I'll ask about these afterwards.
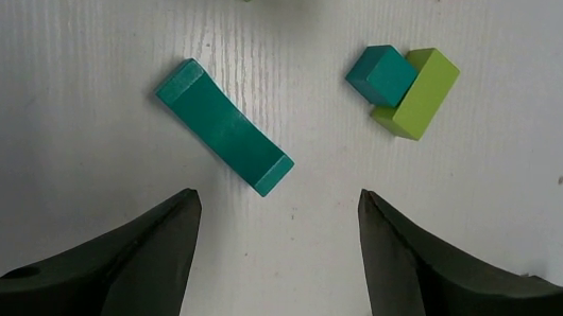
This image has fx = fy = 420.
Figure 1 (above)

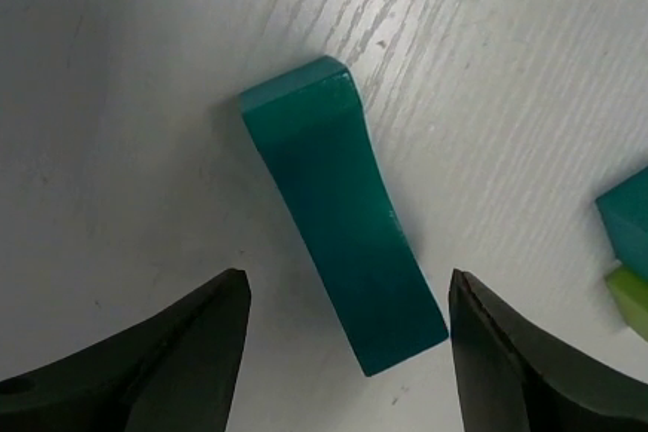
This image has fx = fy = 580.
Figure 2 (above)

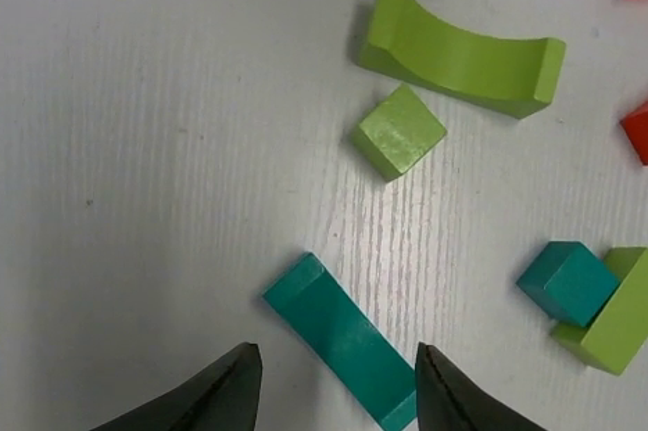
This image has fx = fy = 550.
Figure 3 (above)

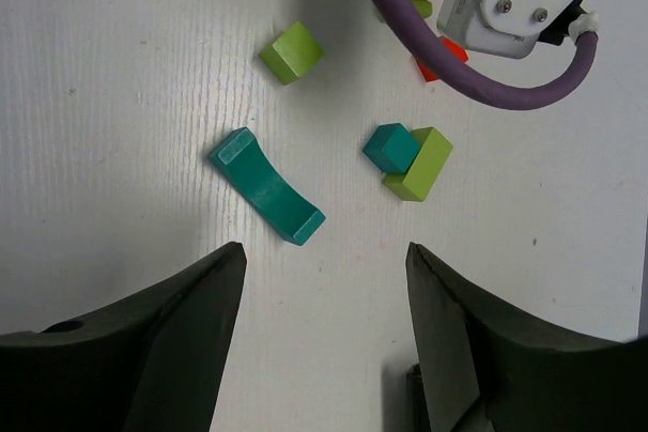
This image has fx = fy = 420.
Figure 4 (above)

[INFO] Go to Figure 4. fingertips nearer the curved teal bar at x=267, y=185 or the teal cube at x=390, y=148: curved teal bar
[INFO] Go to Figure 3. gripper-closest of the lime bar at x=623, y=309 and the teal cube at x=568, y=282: teal cube
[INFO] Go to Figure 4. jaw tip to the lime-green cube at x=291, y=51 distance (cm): 14.6
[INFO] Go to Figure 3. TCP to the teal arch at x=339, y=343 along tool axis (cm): 4.2
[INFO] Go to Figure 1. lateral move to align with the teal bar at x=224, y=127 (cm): left 3.1
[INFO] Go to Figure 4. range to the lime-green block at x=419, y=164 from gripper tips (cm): 16.7
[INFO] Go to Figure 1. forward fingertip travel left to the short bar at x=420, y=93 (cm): 9.8
